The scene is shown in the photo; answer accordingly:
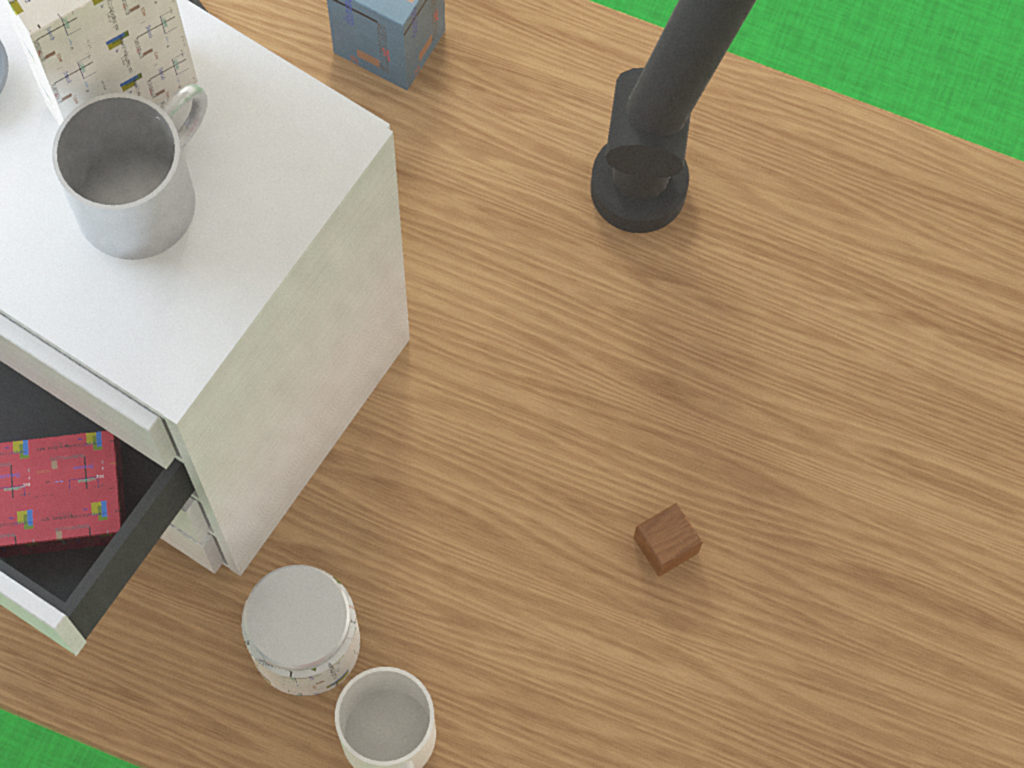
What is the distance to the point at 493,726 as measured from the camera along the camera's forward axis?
179.9 centimetres

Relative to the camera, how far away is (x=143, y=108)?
142.9 cm

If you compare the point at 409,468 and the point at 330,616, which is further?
the point at 409,468

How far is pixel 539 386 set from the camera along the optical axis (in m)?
1.89

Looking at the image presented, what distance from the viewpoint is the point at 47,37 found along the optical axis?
1356mm

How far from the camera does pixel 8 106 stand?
4.952 ft

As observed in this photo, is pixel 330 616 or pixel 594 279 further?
pixel 594 279

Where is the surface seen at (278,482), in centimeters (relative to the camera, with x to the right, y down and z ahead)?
(-18.4, 7.7, 177.1)

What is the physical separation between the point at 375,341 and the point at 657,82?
0.31 metres

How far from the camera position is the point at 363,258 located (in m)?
1.62

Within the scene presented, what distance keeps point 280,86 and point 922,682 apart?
722mm

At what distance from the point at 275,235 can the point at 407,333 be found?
40.8 centimetres

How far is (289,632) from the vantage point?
171.6 cm

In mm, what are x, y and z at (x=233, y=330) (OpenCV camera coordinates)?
(-181, -35, 1461)

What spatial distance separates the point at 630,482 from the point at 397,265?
0.29 meters

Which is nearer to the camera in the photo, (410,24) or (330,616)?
(330,616)

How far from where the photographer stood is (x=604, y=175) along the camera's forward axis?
1.91 meters
